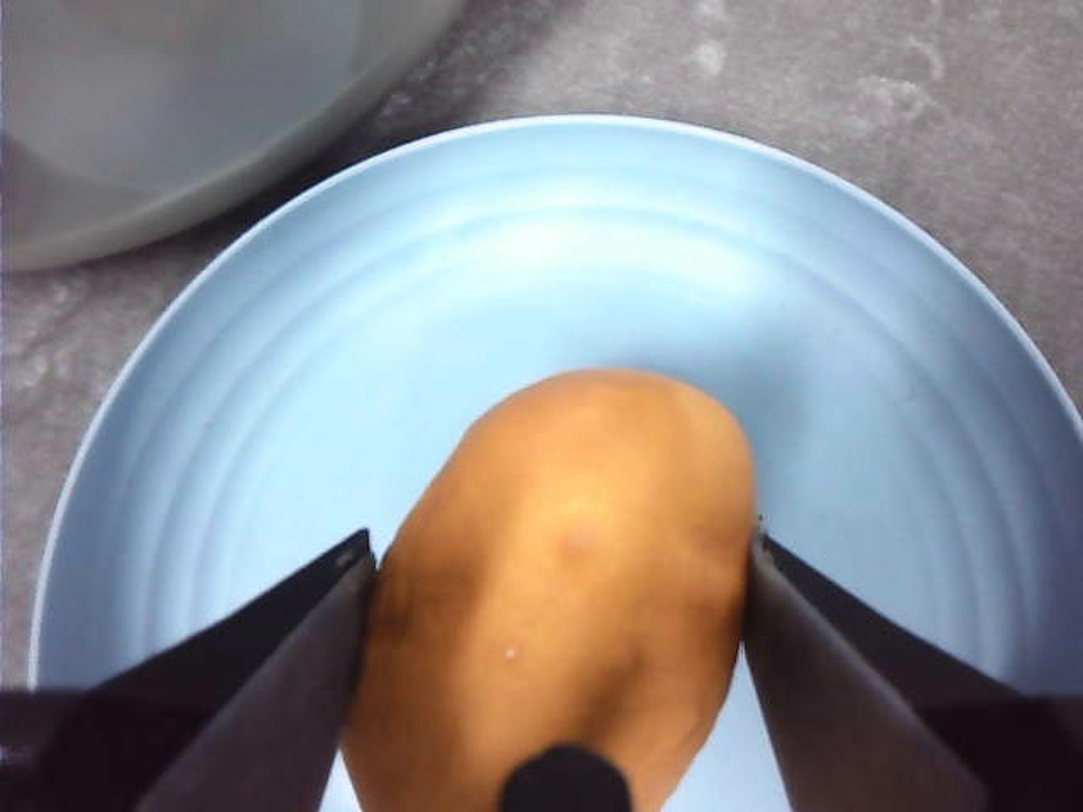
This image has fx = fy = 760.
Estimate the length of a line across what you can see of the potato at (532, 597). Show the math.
Physical size ≈ 5.4 cm
Opposite edges: (381, 567), (736, 638)
Apparent size = √((736 - 381)² + (638 - 567)²) = 362 px
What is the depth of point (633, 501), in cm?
10.2
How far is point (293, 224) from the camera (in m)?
0.159
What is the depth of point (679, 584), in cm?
10.2
